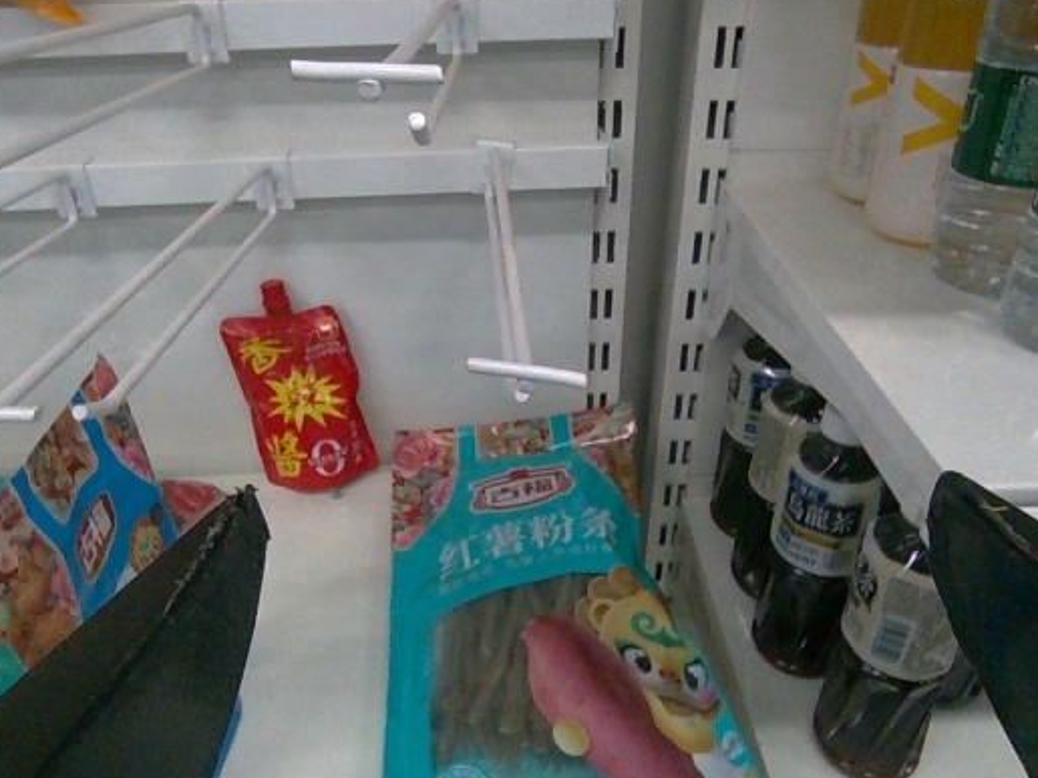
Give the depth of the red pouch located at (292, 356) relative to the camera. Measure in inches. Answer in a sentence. Seen from the camera, the red pouch located at (292, 356) lies at a depth of 24.2 inches.
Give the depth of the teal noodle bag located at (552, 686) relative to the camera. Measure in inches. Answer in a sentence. Seen from the camera, the teal noodle bag located at (552, 686) lies at a depth of 17.4 inches.
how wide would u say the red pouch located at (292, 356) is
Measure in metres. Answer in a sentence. A grasp on the red pouch located at (292, 356) requires a jaw opening of about 0.088 metres.
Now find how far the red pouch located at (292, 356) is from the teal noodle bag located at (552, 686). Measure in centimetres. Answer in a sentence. Going straight from the teal noodle bag located at (552, 686) to the red pouch located at (292, 356) covers 31.4 centimetres.
